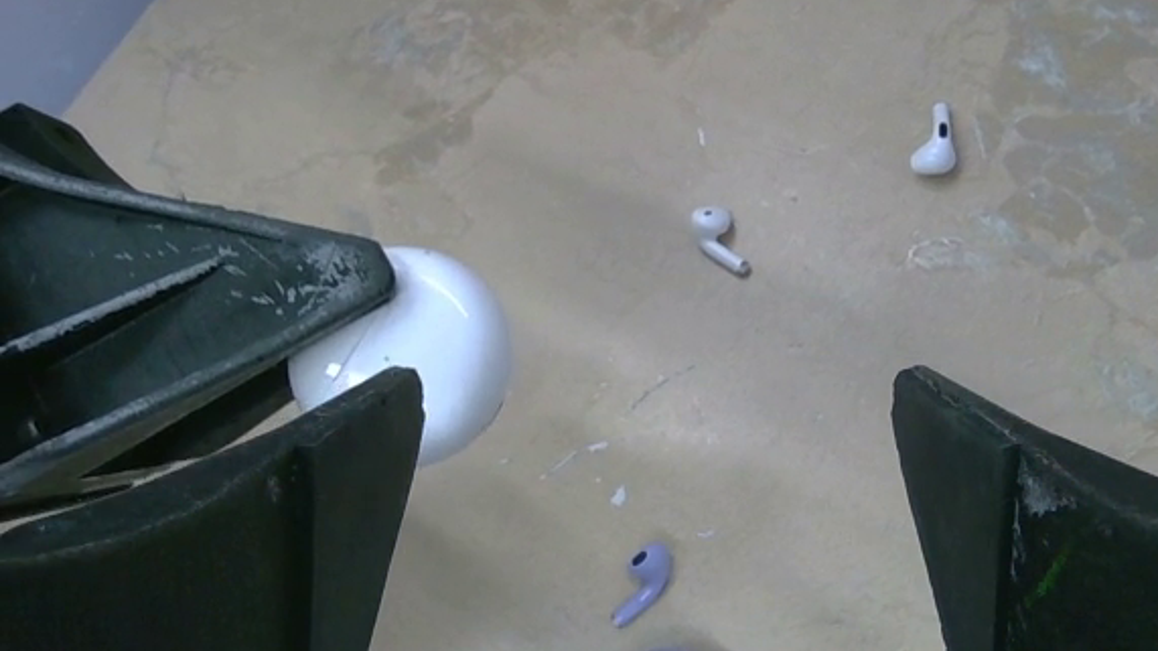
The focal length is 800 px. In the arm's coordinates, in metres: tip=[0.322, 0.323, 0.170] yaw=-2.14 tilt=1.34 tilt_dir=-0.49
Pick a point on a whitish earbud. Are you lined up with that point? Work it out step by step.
Whitish earbud: at (652, 564)
Going straight down, the gripper lands at: (803, 516)
Gap right in the image ≈ -0.053 m
Gap up in the image ≈ -0.016 m
Image right, in the arm's axes = (cos(yaw), sin(yaw)) = (cos(-2.14), sin(-2.14)) = (-0.539, -0.842)
Image up, in the arm's axes = (-sin(yaw), cos(yaw)) = (0.842, -0.539)
Move = gap right · image right + gap up · image up = -0.053 · (-0.539, -0.842) + (-0.016) · (0.842, -0.539) = (0.015, 0.053) m
Goal = tip + move = (0.322, 0.323) + (0.015, 0.053) = (0.337, 0.376) m
Length of the move = √(0.015² + 0.053²) = 0.055 m
Lined up (within 0.02 m)? 0.055 ≥ 0.02, so no
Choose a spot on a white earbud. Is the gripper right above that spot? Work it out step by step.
White earbud: at (935, 157)
Going straight down, the gripper lands at: (803, 516)
Gap right in the image ≈ 0.063 m
Gap up in the image ≈ 0.127 m
Image right, in the arm's axes = (cos(yaw), sin(yaw)) = (cos(-2.14), sin(-2.14)) = (-0.539, -0.842)
Image up, in the arm's axes = (-sin(yaw), cos(yaw)) = (0.842, -0.539)
Move = gap right · image right + gap up · image up = 0.063 · (-0.539, -0.842) + 0.127 · (0.842, -0.539) = (0.073, -0.121) m
Goal = tip + move = (0.322, 0.323) + (0.073, -0.121) = (0.395, 0.202) m
Length of the move = √(0.073² + (-0.121)²) = 0.141 m
Lined up (within 0.02 m)? 0.141 ≥ 0.02, so no
